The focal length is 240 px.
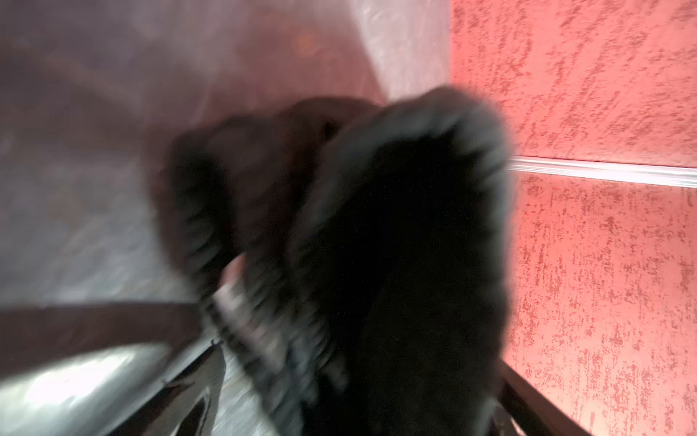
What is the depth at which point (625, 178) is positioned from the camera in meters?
0.677

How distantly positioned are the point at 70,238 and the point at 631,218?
1037 mm

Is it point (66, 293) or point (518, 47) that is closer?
point (66, 293)

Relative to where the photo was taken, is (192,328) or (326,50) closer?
(192,328)

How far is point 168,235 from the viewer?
84mm

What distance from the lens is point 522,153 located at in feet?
2.509

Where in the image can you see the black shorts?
[414,264]

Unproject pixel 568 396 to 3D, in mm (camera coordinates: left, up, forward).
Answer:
(-558, -420, 612)

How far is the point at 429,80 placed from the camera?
38.3 cm

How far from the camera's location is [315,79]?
0.139 meters

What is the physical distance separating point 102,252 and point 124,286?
0.48 inches

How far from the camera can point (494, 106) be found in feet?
2.061

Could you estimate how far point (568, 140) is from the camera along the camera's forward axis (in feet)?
2.159

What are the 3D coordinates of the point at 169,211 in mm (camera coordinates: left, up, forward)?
(59, 2, 83)

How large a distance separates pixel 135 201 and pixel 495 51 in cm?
63.9

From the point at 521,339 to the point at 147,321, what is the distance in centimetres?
86.0

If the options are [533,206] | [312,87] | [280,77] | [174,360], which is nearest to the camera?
[174,360]

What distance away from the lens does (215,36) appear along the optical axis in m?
0.086
